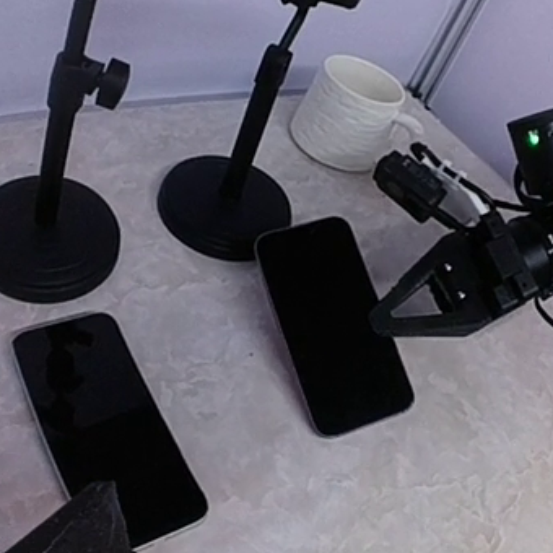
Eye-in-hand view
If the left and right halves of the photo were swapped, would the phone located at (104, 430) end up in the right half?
yes
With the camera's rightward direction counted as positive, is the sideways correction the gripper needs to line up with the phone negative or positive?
negative
